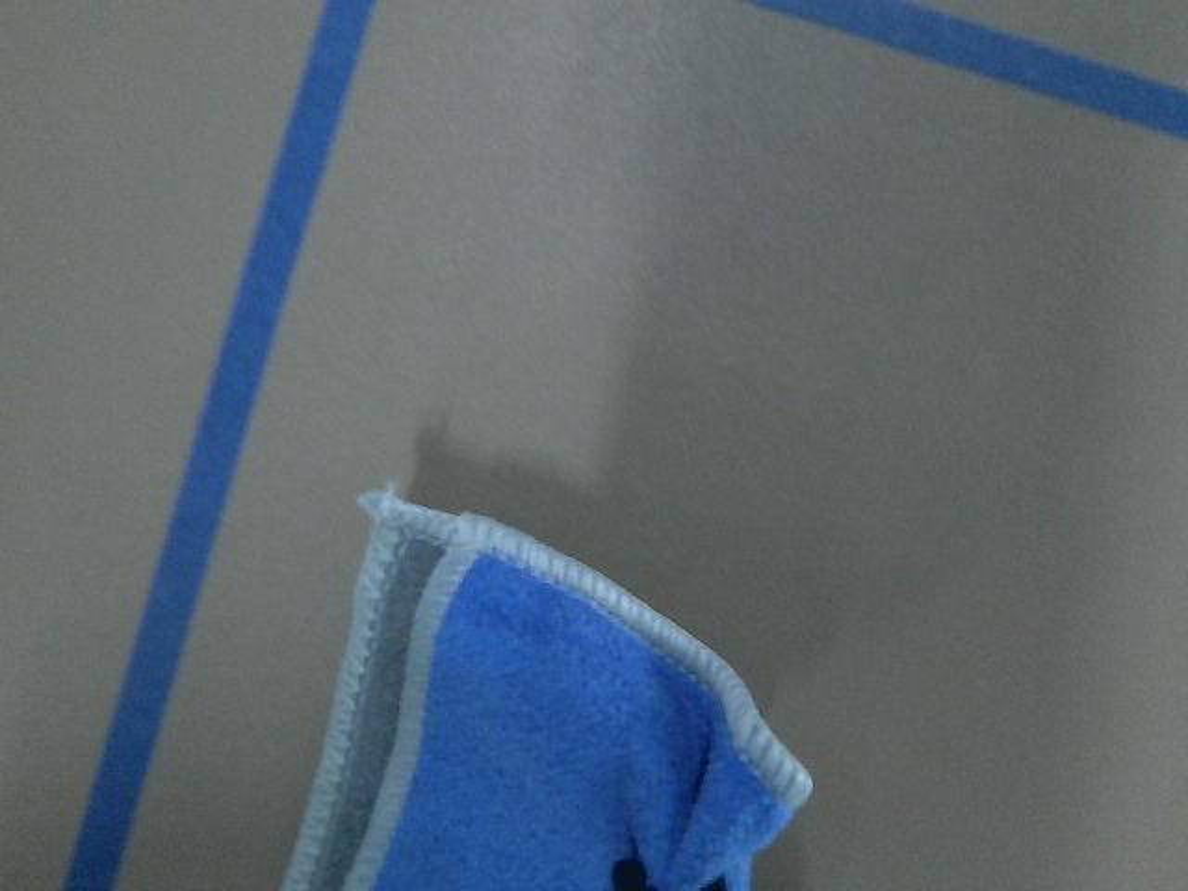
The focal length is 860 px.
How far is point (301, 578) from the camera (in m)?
0.18
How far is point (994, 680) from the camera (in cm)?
18.3
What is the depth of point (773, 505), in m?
0.18
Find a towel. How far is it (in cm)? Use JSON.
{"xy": [533, 734], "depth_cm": 16.4}
